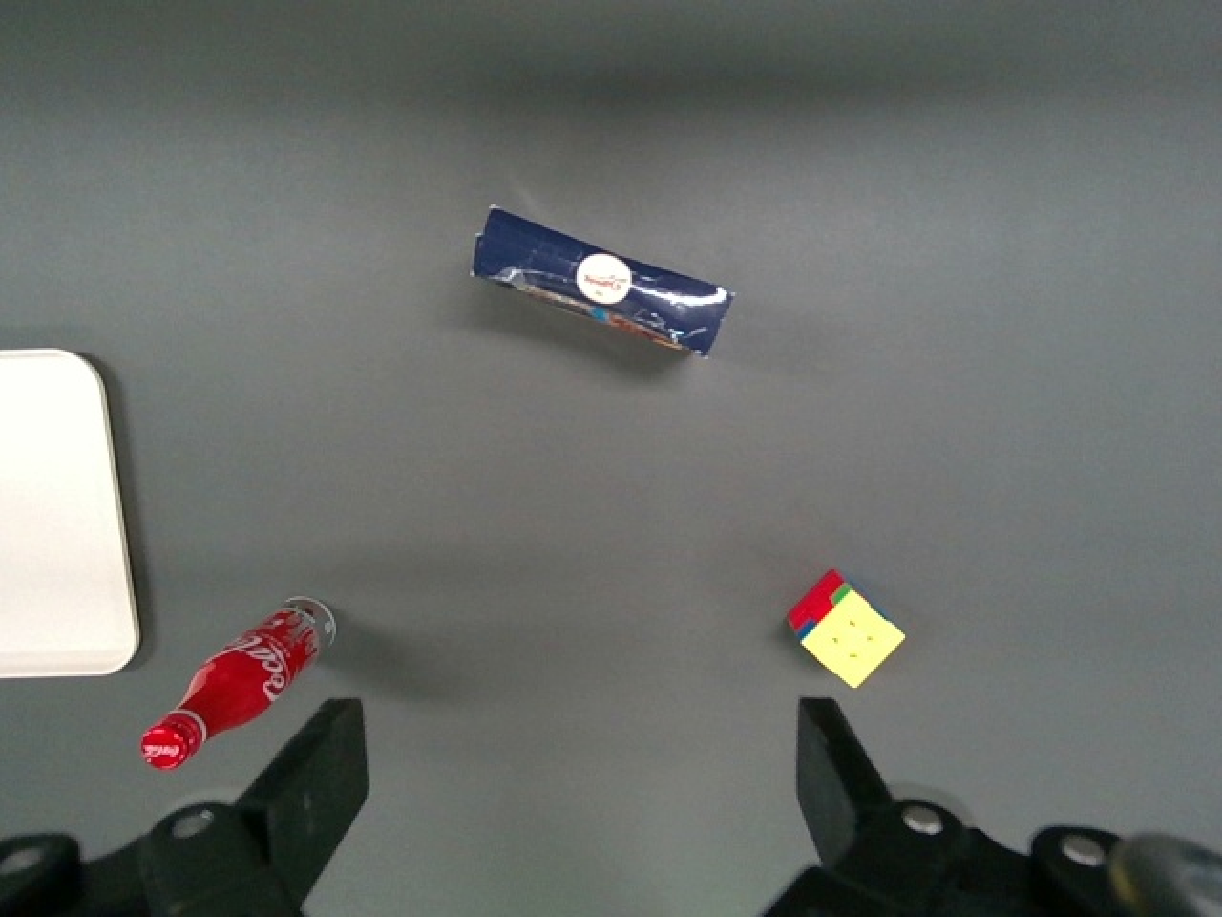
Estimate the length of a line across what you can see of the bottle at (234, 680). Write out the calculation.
Real size ≈ 4.8 cm
Endpoints: (214, 657), (260, 711)
Apparent size = sqrt((260 - 214)^2 + (711 - 657)^2) = 71 px
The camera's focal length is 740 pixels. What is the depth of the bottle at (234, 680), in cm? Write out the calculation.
Depth = focal length * real size / apparent size = 740 * 4.8 / 71 = 50.0 cm
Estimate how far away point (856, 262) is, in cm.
55.9
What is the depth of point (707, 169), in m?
0.549
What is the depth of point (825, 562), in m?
0.597
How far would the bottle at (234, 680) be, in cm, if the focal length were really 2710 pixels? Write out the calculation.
Depth = focal length * real size / apparent size = 2710 * 4.8 / 71 = 183.2 cm
